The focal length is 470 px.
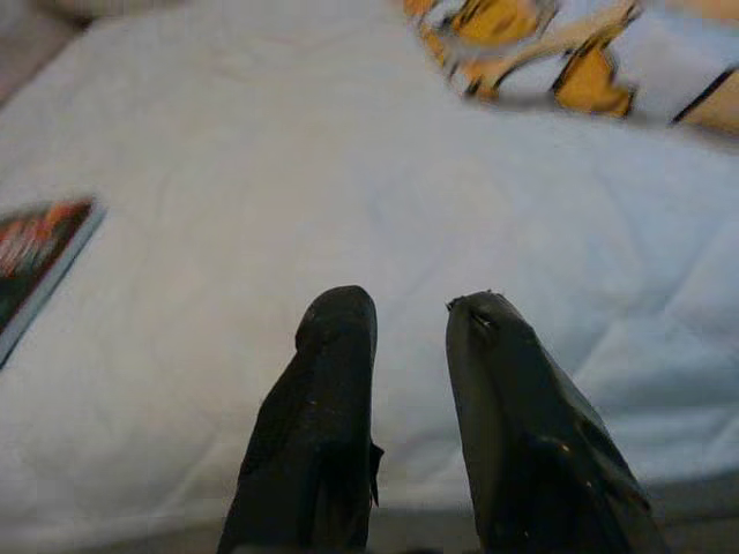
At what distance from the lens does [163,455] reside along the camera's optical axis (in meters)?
0.337

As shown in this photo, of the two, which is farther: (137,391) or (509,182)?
(509,182)

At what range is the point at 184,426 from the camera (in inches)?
13.35

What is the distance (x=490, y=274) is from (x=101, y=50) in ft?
3.112

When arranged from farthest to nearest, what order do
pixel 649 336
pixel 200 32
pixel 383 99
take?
pixel 200 32, pixel 383 99, pixel 649 336

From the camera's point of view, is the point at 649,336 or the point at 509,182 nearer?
the point at 649,336

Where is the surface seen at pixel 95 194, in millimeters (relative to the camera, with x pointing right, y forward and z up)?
(-315, 537, 94)

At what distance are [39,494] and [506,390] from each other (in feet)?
1.323

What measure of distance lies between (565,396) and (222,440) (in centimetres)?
31.7

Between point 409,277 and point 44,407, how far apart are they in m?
0.296

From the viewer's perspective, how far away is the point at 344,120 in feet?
1.759

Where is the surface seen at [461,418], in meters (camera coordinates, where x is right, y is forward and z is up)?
(0.017, 0.090, -0.027)

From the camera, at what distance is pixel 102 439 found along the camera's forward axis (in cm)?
34.2

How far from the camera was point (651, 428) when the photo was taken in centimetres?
32.8

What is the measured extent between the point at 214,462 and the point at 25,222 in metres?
0.359

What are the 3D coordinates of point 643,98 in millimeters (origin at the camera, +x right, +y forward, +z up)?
(238, 409, 156)

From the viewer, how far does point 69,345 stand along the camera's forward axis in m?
0.386

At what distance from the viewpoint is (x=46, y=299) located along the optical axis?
0.427m

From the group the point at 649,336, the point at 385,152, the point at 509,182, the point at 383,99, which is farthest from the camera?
the point at 383,99

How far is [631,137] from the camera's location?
1.342 ft

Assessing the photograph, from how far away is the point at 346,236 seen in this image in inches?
16.00

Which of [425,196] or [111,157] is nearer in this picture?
[425,196]

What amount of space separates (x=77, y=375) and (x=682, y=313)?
1.480 feet
